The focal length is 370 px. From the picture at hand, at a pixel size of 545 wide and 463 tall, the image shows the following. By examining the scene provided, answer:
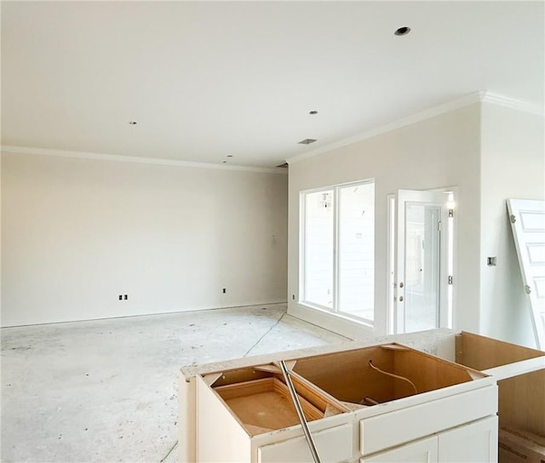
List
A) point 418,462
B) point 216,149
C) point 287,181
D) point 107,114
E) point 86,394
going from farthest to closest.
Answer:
1. point 287,181
2. point 216,149
3. point 107,114
4. point 86,394
5. point 418,462

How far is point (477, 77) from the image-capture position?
3.22 m

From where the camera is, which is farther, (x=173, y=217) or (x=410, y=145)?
(x=173, y=217)

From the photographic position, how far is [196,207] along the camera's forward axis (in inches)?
286

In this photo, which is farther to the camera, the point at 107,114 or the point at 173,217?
the point at 173,217

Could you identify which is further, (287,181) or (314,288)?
(287,181)

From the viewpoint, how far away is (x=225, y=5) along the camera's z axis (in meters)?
2.19

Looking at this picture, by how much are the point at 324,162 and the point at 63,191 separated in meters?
4.45

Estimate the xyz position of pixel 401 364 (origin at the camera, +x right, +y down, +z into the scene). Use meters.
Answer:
(0.69, 0.71, 1.95)

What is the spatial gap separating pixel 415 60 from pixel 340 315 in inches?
147

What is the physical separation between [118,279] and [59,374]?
2835 millimetres

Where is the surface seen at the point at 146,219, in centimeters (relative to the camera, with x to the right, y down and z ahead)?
(-236, -23, 685)

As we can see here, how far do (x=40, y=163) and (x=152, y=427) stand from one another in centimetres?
513

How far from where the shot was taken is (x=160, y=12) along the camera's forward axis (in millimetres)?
2277

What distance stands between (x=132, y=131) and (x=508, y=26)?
4.32 m

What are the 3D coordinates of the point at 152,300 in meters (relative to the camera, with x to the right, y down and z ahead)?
(-2.24, 1.28, 6.89)

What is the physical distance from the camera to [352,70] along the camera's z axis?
10.2ft

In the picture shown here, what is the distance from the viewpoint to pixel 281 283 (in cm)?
815

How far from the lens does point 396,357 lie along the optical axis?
6.47 feet

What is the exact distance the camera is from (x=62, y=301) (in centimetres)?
625

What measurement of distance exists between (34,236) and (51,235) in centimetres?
24

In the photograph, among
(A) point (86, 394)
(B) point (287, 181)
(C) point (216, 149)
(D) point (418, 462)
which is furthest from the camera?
(B) point (287, 181)

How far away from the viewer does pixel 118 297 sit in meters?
6.64
